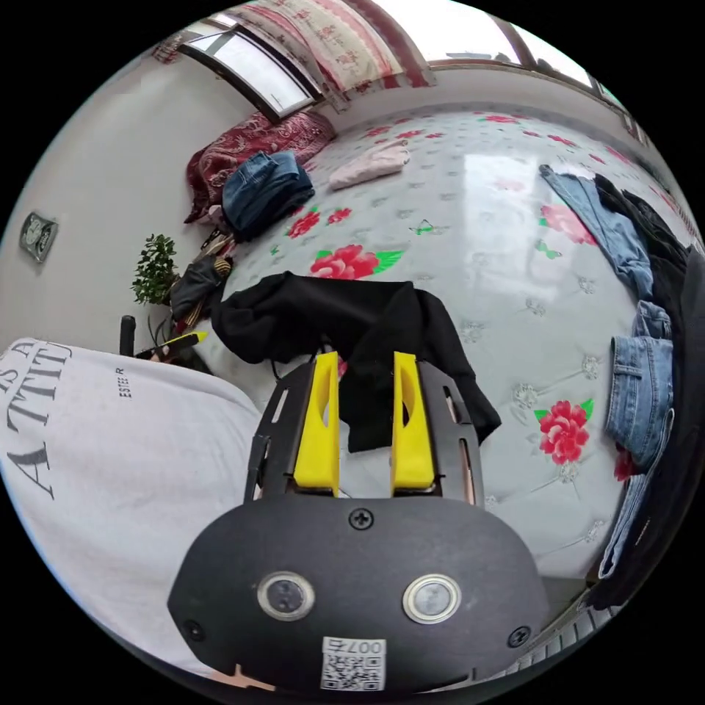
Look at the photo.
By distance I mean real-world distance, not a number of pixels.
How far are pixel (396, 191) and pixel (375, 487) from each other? 26.9 in
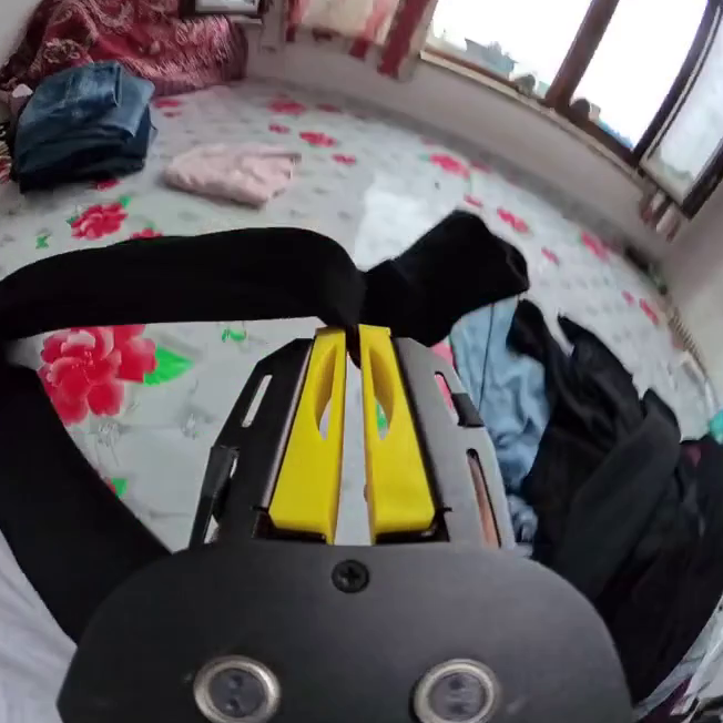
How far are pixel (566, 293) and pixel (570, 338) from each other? 9.6 in
